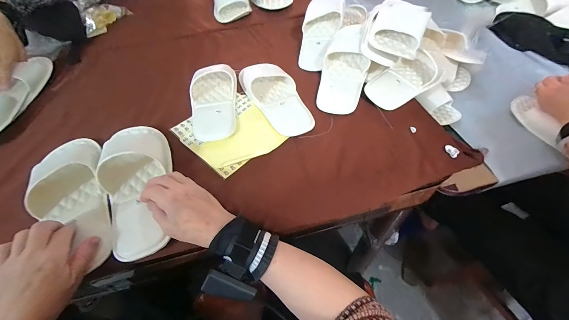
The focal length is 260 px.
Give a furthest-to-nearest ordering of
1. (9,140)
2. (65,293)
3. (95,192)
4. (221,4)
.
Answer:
(221,4) → (9,140) → (95,192) → (65,293)

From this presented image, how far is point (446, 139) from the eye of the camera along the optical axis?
0.455 metres

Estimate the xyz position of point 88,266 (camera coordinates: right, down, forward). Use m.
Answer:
(-0.255, 0.139, 0.332)

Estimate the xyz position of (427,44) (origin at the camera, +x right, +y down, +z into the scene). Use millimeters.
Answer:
(372, -300, 664)

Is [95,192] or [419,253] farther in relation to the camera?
[419,253]

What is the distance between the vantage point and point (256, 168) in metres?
0.430

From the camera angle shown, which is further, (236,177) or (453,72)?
(453,72)

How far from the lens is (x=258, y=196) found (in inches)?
16.27

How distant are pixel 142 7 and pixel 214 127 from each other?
2.188 feet

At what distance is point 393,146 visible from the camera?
447 millimetres

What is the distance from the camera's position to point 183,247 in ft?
1.227

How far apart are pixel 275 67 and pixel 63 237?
0.471m

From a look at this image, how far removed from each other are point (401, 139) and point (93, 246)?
0.499 m

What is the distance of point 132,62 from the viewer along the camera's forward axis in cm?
66.4

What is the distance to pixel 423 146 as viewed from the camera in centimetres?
44.6

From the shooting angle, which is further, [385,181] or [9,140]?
[9,140]

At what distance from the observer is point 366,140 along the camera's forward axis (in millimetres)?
453

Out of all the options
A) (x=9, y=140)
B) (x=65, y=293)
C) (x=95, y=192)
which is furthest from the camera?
(x=9, y=140)

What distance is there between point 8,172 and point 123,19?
563mm

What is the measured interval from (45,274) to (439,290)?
1210mm

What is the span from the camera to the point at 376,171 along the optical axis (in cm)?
42.4

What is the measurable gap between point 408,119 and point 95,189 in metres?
0.551

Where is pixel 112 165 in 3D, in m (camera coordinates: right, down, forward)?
(-0.289, 0.009, 0.429)
